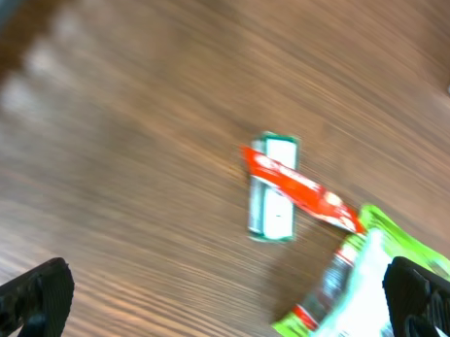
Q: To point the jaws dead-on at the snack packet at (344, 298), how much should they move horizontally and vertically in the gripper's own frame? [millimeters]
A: right: 101mm / down: 157mm
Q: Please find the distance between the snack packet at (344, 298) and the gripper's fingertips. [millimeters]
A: 225mm
